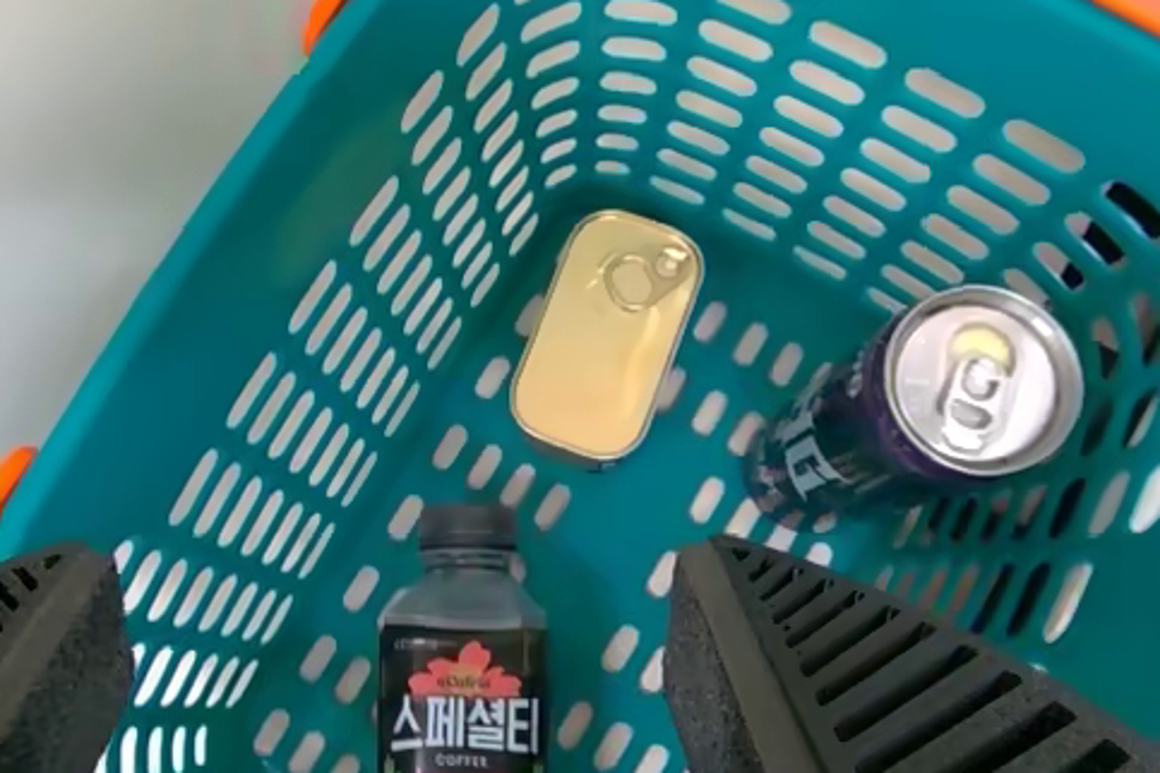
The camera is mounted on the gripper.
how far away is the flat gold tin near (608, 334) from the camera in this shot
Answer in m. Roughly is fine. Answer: About 0.38 m
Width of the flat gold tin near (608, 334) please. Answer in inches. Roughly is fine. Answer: About 2 in
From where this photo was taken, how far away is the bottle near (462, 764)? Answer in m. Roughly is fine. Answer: About 0.33 m
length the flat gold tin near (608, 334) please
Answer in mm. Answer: About 102 mm
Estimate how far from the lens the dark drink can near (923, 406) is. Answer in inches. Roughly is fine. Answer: About 10 in
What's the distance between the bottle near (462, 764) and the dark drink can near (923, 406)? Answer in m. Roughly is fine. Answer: About 0.19 m
